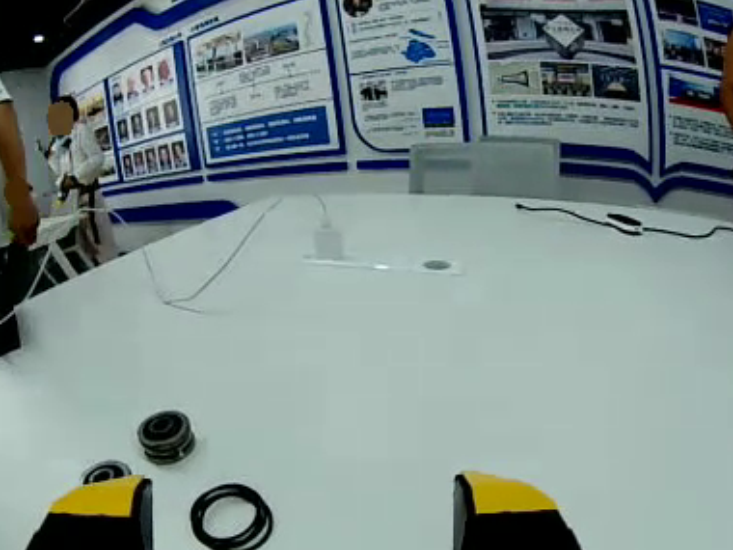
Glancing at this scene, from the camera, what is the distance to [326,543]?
7.46 inches

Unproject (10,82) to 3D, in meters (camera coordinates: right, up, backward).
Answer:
(-3.530, 2.088, -2.634)

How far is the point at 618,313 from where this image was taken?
41.5 cm

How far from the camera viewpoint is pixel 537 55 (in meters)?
1.772

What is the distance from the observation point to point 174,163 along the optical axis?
9.541ft

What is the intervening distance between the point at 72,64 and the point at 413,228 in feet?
13.606

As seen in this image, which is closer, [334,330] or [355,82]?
[334,330]

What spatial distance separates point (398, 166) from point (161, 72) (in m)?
2.022

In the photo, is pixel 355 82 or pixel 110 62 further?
pixel 110 62

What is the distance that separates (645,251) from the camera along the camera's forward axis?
61.0cm

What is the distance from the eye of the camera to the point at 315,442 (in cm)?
27.1

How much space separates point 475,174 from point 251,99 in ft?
6.337

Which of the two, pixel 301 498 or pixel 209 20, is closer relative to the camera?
pixel 301 498

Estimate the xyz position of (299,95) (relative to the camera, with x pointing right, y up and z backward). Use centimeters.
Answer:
(-38.4, 112.4, -235.4)

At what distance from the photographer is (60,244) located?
1787mm

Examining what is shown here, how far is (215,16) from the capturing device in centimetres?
229.7

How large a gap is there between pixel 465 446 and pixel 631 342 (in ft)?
0.764

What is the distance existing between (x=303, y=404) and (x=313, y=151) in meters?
2.350

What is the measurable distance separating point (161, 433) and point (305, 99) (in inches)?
95.56

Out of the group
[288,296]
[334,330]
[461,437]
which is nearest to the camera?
[461,437]

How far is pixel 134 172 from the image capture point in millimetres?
3093

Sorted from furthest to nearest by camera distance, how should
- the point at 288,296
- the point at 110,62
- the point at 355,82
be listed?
the point at 110,62, the point at 355,82, the point at 288,296

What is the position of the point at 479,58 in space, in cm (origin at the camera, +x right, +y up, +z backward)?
(63.5, 113.7, -190.2)
